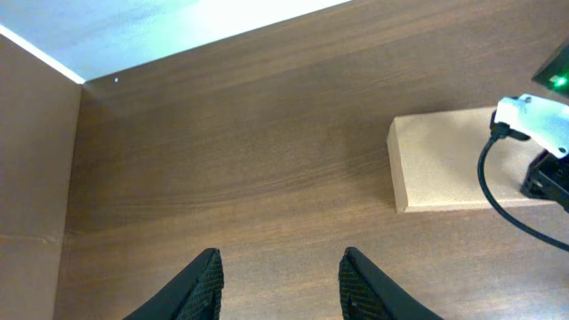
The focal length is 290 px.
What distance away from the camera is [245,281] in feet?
1.68

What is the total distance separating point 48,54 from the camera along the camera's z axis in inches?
26.75

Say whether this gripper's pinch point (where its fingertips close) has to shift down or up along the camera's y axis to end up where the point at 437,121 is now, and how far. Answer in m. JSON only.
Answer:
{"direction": "up", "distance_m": 0.092}

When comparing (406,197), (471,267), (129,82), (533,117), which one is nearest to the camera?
(533,117)

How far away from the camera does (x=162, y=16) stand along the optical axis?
25.06 inches

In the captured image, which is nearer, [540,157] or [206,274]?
[206,274]

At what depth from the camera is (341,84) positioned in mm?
604

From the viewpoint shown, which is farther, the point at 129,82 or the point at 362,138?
the point at 129,82

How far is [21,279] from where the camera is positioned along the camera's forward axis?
20.87 inches

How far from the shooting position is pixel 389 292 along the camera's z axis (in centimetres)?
6.3

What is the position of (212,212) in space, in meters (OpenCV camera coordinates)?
(-0.146, 0.101, 0.570)

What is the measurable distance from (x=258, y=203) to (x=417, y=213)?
11.20 inches

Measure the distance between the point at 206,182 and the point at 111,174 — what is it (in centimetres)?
24.2

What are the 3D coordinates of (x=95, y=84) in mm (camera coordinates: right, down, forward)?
(-509, -205, 765)

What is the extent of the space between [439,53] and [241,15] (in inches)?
17.40

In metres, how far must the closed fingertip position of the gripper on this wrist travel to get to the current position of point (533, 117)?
0.33

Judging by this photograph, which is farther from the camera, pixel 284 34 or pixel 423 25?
pixel 284 34

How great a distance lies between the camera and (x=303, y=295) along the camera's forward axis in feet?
1.59

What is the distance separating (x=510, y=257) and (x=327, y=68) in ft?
1.54

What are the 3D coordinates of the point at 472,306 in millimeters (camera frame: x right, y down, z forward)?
(281, 219, 429)

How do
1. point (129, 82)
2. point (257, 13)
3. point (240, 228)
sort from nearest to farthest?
point (240, 228) < point (257, 13) < point (129, 82)

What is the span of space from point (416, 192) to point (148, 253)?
0.50m

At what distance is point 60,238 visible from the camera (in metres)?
0.62

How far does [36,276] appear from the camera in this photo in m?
0.56

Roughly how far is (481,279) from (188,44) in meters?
0.78

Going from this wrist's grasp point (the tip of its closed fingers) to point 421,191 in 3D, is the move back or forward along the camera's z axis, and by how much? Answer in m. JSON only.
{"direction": "forward", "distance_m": 0.277}

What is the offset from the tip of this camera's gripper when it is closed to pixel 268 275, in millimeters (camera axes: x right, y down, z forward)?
(-29, 167, 411)
